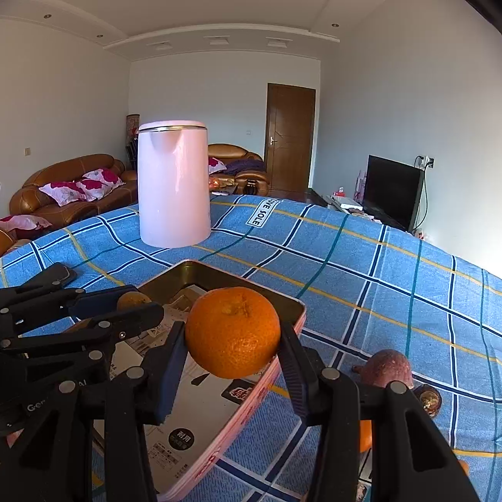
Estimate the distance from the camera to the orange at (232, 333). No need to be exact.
Maybe 0.09 metres.
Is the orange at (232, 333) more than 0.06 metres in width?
no
